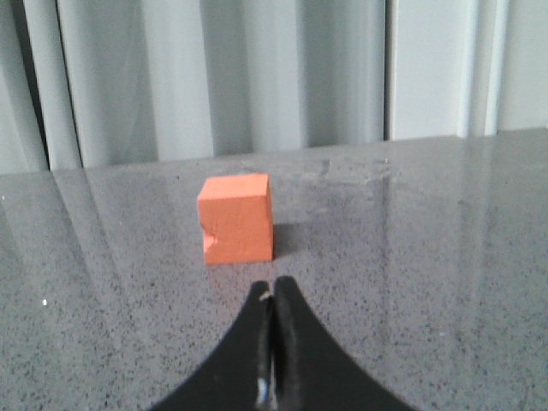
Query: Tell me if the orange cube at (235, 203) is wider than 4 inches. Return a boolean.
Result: False
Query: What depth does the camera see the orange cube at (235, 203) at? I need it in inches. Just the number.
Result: 13.8
